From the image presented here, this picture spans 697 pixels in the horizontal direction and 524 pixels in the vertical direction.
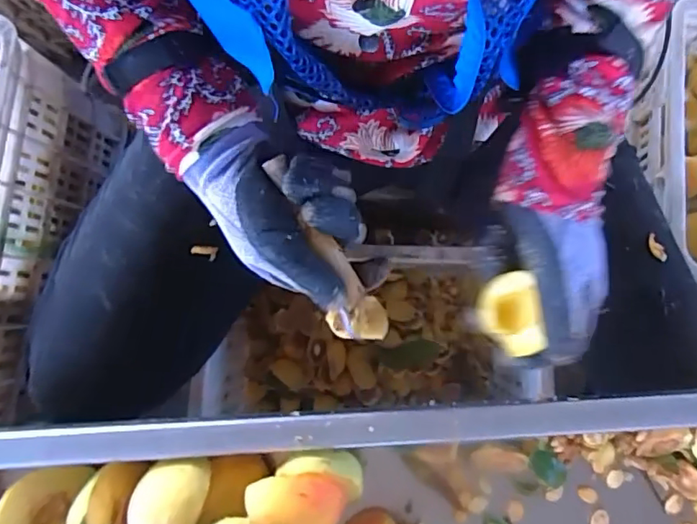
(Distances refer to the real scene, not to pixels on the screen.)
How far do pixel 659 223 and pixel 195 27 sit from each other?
0.421 metres

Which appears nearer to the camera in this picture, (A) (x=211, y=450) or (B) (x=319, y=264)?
(B) (x=319, y=264)

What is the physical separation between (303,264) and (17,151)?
0.447 meters

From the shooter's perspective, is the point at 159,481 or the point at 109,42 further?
the point at 159,481

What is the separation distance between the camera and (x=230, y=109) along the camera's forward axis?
36.3 cm

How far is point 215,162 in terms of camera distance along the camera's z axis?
352 mm

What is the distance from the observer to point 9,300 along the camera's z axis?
63.6 cm

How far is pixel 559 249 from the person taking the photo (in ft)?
1.043

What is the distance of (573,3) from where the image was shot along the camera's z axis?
1.075 ft

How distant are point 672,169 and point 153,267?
1.793 feet

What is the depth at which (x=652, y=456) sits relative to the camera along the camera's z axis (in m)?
0.402

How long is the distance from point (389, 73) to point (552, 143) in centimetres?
13.5

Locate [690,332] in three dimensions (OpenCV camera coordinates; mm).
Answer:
(282, 56, 424)

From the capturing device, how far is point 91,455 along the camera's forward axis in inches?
15.50

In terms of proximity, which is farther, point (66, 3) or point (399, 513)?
point (399, 513)

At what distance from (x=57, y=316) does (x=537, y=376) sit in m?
0.443

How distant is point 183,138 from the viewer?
35.0 centimetres

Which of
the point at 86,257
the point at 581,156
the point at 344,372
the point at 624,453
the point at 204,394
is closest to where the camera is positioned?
the point at 581,156

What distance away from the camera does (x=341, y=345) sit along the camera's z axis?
0.640m

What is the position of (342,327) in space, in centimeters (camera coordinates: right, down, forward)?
(-0.2, 4.1, 37.2)

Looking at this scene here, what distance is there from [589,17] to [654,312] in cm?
25.4

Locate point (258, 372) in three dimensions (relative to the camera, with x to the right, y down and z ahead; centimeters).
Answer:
(-10.3, 12.5, 67.1)

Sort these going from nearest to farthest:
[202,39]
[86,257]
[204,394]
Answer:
[202,39], [86,257], [204,394]
